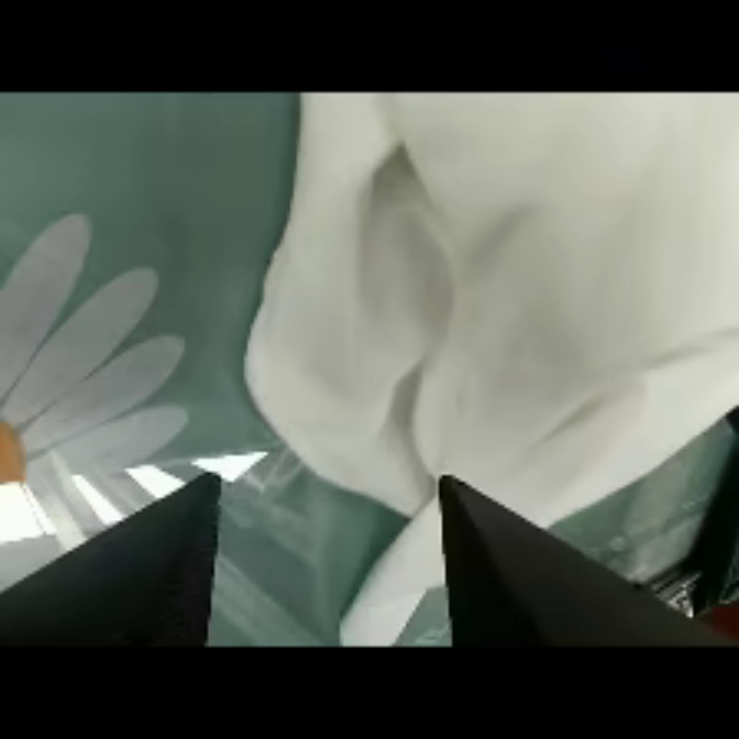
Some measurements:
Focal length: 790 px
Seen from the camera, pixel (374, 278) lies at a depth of 238 mm.
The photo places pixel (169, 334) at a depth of 194 mm.
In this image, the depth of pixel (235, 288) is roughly 204 mm.
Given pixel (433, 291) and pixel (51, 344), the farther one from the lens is pixel (433, 291).
